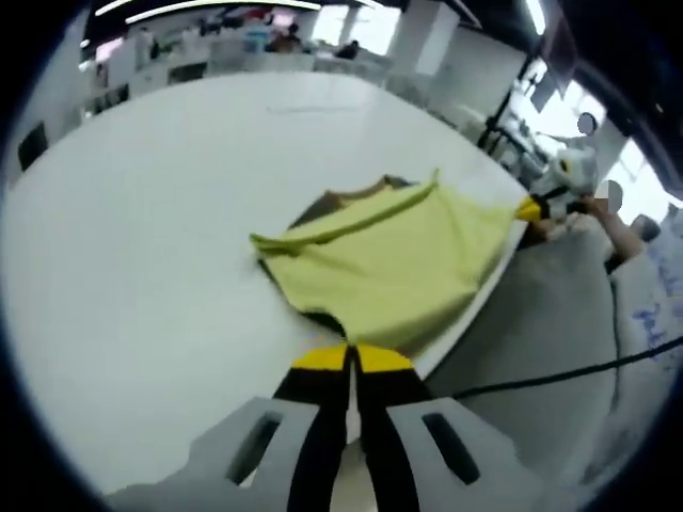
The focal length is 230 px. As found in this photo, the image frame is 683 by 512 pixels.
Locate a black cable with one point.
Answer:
(557, 377)

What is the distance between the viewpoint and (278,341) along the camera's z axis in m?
0.17

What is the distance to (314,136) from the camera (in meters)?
0.40

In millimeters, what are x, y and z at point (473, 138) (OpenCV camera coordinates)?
(1264, -1147, 1872)

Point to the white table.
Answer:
[139,213]

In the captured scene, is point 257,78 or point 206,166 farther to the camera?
point 257,78

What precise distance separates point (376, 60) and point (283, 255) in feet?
10.24

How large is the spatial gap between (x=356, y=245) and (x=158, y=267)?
218 mm

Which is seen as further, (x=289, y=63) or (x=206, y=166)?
(x=289, y=63)

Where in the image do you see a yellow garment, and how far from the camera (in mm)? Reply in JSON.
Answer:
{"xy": [390, 261], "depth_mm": 252}

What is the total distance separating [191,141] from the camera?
30.5cm

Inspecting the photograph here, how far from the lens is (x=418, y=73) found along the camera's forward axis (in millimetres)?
2809

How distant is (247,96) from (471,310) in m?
0.73

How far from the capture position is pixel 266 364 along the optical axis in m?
0.15

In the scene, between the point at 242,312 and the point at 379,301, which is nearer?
the point at 242,312

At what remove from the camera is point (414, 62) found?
295.4 cm

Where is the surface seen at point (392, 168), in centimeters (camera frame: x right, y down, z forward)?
(7.8, -15.2, 39.7)

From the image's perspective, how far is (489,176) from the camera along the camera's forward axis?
0.57 m

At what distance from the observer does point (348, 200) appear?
300 mm

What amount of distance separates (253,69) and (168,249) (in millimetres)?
1956
